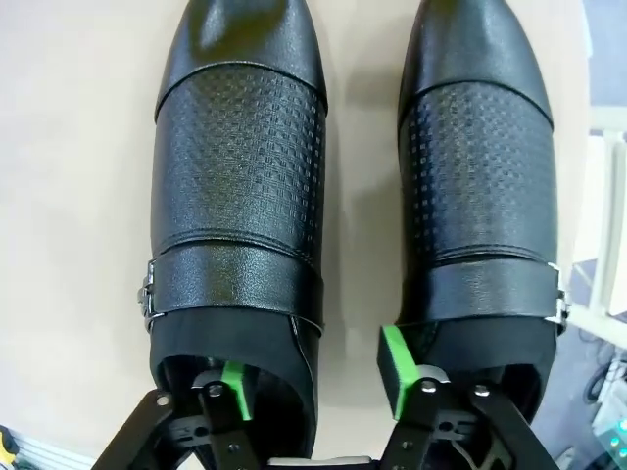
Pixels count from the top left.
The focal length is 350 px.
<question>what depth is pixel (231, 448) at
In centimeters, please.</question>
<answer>7.7 cm.</answer>
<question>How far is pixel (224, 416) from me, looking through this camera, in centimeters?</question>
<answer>Roughly 8.6 cm from the viewpoint.</answer>
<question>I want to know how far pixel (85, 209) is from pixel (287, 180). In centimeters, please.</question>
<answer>Estimated: 15.3 cm.</answer>
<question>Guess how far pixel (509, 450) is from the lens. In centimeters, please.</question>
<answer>The camera is 6.9 cm from pixel (509, 450).</answer>
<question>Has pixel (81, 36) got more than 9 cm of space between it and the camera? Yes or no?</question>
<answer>yes</answer>
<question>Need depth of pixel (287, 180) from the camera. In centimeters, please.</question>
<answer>It's 12.2 cm away.</answer>
